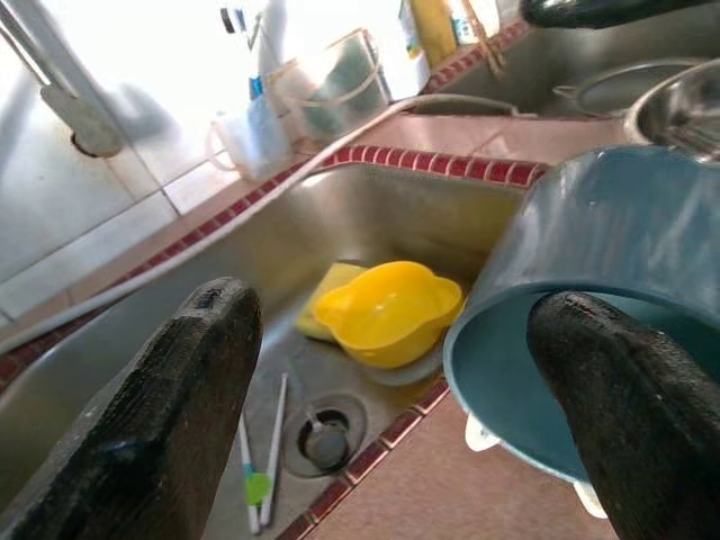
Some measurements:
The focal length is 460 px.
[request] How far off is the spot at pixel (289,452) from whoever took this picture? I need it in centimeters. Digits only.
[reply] 40.0
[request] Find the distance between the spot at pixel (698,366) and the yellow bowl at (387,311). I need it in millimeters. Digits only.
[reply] 380
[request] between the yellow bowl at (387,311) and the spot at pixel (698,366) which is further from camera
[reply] yellow bowl at (387,311)
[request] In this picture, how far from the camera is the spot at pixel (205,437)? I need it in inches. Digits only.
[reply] 2.8
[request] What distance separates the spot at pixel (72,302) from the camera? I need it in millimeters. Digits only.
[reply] 425
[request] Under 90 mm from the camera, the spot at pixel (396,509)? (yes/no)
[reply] No
